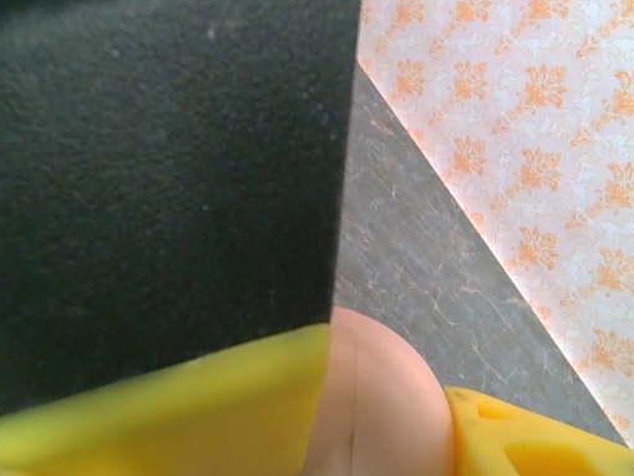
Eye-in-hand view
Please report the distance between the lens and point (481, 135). Point (481, 135) appears at a camera distance of 25 inches.
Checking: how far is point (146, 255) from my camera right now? The image puts point (146, 255) at a depth of 2 inches.
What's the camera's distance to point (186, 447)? In camera coordinates, point (186, 447) has a depth of 2 inches.
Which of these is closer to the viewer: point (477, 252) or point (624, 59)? From the camera's viewpoint, the closer of point (477, 252) and point (624, 59) is point (624, 59).
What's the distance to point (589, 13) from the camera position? The depth of point (589, 13) is 20 inches.
